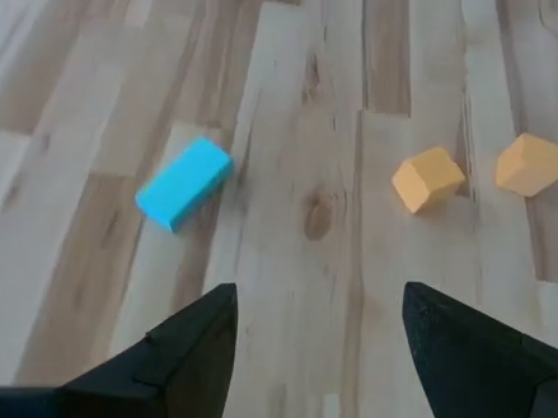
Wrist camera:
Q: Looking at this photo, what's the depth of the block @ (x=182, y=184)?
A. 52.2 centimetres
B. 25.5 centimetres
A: B
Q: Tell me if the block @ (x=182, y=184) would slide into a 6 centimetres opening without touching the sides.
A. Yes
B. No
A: A
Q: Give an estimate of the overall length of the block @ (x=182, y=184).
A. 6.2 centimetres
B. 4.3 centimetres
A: A
